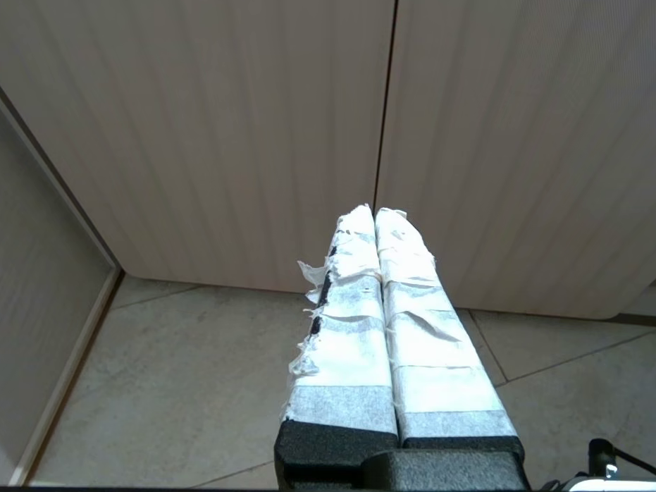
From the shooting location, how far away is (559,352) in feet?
2.581

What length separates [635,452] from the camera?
2.253 ft

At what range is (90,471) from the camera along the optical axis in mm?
676

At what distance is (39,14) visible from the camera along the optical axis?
427mm

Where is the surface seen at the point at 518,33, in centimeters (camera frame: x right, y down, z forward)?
(16.1, -18.0, 39.0)

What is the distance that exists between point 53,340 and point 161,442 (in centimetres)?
22.7

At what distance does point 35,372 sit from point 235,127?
48.4cm

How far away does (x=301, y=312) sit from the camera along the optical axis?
840 mm

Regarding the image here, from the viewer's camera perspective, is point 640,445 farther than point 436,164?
Yes

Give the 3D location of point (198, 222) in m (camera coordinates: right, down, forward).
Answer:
(-0.187, -0.034, 0.668)

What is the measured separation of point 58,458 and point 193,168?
489 millimetres

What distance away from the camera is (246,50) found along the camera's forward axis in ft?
1.420

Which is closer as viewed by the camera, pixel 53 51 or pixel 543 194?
pixel 53 51

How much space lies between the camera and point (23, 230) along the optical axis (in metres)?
0.623

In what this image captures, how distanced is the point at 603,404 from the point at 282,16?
0.742 metres

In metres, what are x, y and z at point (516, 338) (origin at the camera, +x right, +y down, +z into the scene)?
(0.332, 0.164, 0.802)

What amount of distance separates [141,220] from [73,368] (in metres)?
0.286

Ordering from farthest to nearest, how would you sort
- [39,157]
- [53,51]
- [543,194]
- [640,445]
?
[640,445] → [39,157] → [543,194] → [53,51]

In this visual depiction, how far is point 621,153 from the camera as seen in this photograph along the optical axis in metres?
0.480

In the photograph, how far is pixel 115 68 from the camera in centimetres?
46.5

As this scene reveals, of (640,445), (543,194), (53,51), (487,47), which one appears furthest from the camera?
(640,445)

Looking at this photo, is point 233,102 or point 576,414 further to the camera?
point 576,414

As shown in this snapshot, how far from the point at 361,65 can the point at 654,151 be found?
320 mm
